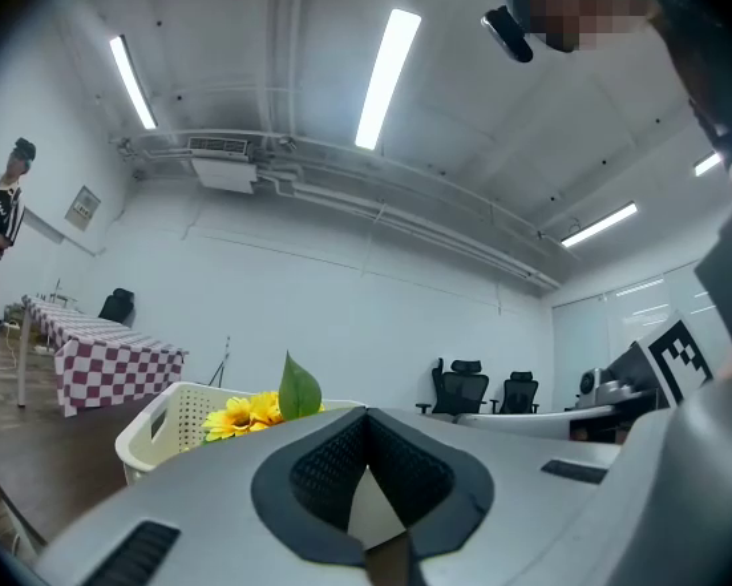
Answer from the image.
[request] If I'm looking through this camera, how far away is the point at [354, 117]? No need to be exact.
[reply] 195 cm
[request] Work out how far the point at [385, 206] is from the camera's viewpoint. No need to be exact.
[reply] 227 cm
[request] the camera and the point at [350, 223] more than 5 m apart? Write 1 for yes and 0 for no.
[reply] 0
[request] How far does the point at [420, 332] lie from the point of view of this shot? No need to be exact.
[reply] 253 cm
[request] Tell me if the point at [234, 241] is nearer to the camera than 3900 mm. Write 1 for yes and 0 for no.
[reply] 1
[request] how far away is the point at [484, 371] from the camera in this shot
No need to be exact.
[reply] 256 cm
